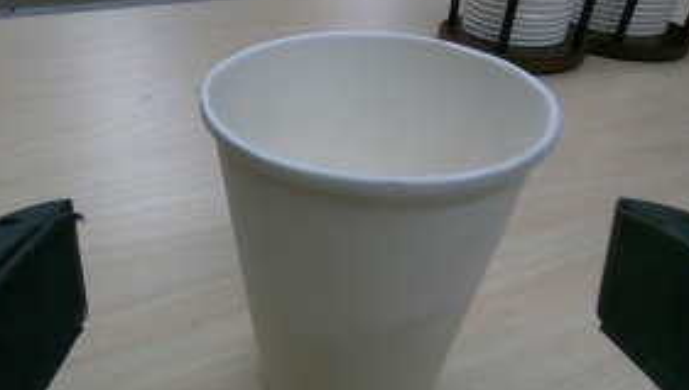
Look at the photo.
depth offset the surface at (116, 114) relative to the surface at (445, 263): 17 cm.
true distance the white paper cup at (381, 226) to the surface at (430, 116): 6 cm.
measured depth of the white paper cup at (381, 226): 10 cm.
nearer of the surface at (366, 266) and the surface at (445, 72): The surface at (366, 266).
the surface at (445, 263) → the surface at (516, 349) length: 8 cm.
